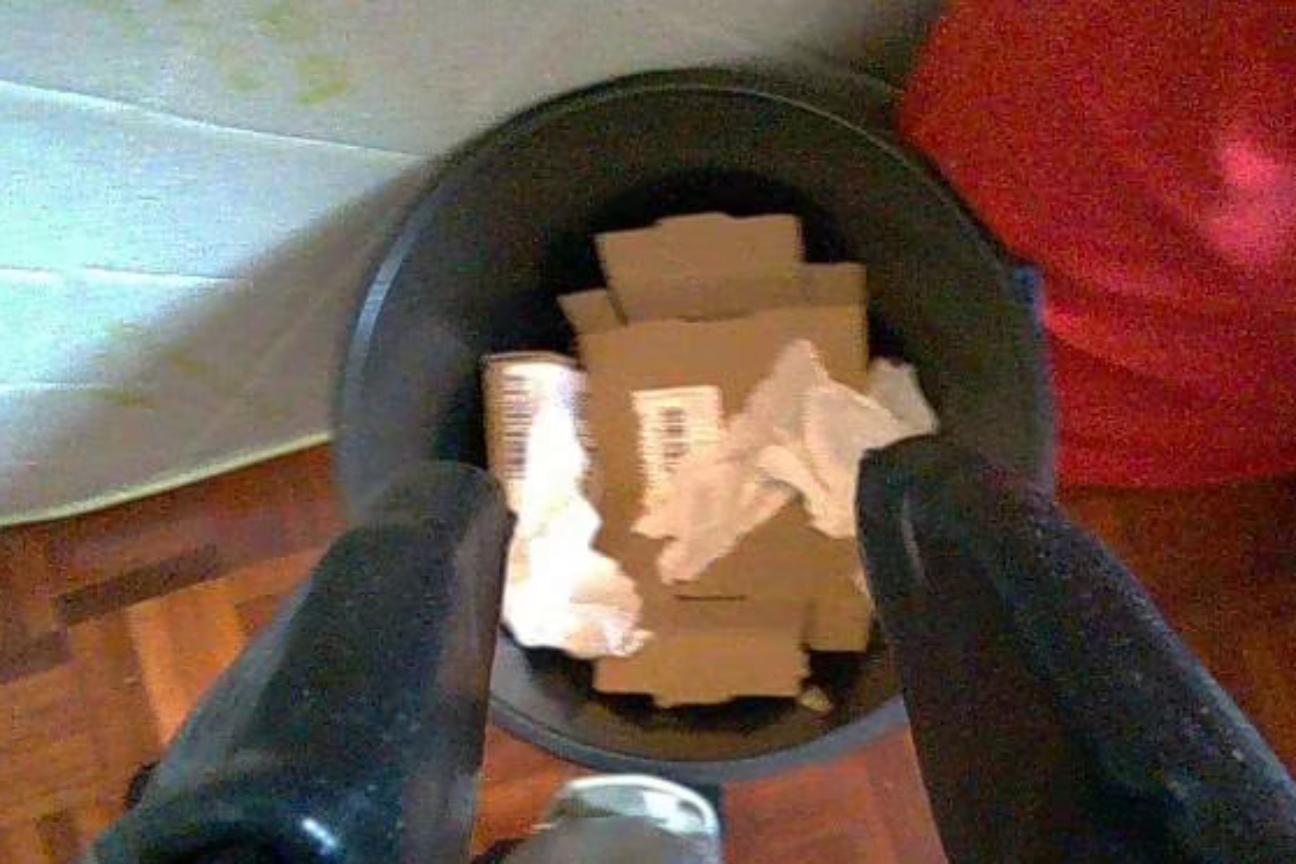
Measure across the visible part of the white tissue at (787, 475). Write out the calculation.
Real size ≈ 15.6 cm
Endpoints: (694, 577), (891, 363)
Size in pixels = sqrt((891 - 694)^2 + (577 - 363)^2) = 291 px
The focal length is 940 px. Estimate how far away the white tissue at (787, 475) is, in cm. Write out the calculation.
Distance from the camera = focal length * real size / size in pixels = 940 * 15.6 / 291 = 50.4 cm
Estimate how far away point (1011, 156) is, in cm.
34.7
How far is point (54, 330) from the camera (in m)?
0.414
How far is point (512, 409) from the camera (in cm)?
50.3
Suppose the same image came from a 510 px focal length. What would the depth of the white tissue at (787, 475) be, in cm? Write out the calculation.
Distance from the camera = focal length * real size / size in pixels = 510 * 15.6 / 291 = 27.3 cm
